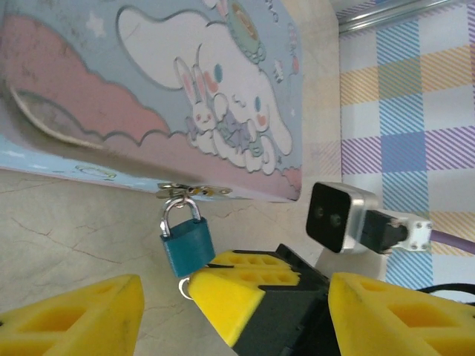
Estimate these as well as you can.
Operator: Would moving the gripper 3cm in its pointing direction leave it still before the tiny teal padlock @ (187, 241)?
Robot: Yep
